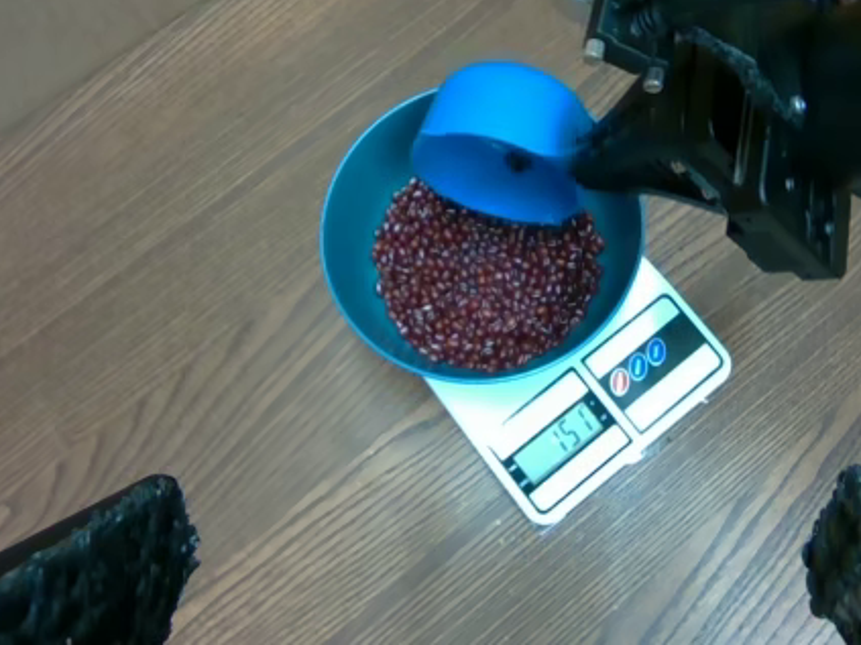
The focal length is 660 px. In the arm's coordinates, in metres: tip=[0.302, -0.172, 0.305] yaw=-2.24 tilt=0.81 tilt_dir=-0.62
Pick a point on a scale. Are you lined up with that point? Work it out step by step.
Scale: at (562, 424)
Where the gripper would land if lowered straight down: (539, 521)
Offset right in the picture ≈ 0.014 m
Offset up in the picture ≈ 0.053 m
Picture right, in the arm's axes = (cos(yaw), sin(yaw)) = (cos(-2.24), sin(-2.24)) = (-0.620, -0.784)
Picture up, in the arm's axes = (-sin(yaw), cos(yaw)) = (0.784, -0.620)
Move = offset right × picture right + offset up × picture up = 0.014 × (-0.620, -0.784) + 0.053 × (0.784, -0.620) = (0.033, -0.044) m
New position = tip + move = (0.302, -0.172) + (0.033, -0.044) = (0.335, -0.216) m
Length of the move = √(0.033² + (-0.044)²) = 0.055 m
Lined up (within 0.02 m)? 0.055 ≥ 0.02, so no
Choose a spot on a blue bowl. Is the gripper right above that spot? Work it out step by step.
Blue bowl: at (373, 173)
Where the gripper would land if lowered straight down: (539, 521)
Offset right in the picture ≈ -0.092 m
Offset up in the picture ≈ 0.184 m
Picture right, in the arm's axes = (cos(yaw), sin(yaw)) = (cos(-2.24), sin(-2.24)) = (-0.620, -0.784)
Picture up, in the arm's axes = (-sin(yaw), cos(yaw)) = (0.784, -0.620)
Move = offset right × picture right + offset up × picture up = -0.092 × (-0.620, -0.784) + 0.184 × (0.784, -0.620) = (0.201, -0.042) m
New position = tip + move = (0.302, -0.172) + (0.201, -0.042) = (0.503, -0.214) m
Length of the move = √(0.201² + (-0.042)²) = 0.205 m
Lined up (within 0.02 m)? 0.205 ≥ 0.02, so no
